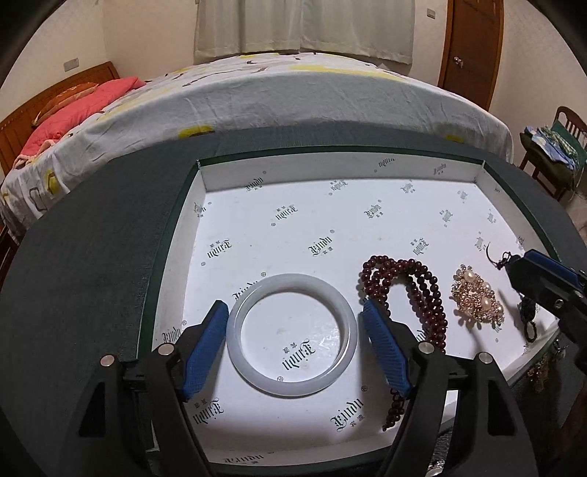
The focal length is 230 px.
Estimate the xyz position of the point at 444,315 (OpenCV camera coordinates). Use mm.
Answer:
(91, 43, 111)

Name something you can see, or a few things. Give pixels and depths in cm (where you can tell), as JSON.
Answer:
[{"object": "white translucent bangle", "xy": [292, 336]}, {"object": "shallow white printed-paper-lined box", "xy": [330, 176], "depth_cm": 20.3}, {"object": "dark red bead string", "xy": [415, 294]}, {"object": "dark grey felt-covered worktop", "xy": [84, 294]}]

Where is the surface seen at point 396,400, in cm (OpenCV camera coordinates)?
(5.2, 8.0, 8.8)

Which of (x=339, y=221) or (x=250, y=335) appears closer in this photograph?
(x=250, y=335)

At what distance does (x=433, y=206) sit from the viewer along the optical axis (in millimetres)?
184

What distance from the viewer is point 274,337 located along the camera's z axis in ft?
0.379

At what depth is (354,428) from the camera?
8.2cm

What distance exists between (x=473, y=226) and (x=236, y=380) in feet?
0.764

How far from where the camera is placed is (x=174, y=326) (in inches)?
4.32

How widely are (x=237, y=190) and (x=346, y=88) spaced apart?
0.319 meters

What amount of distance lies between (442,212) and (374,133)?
0.229 meters

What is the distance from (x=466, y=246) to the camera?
0.506ft

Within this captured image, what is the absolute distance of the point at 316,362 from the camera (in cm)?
10.6

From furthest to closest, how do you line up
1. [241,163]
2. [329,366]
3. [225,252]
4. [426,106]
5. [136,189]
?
[426,106], [136,189], [241,163], [225,252], [329,366]

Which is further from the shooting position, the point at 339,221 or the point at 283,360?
the point at 339,221

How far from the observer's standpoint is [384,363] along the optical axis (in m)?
0.079

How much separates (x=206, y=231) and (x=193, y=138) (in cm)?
27.8

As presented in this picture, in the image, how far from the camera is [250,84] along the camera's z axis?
1.095 ft
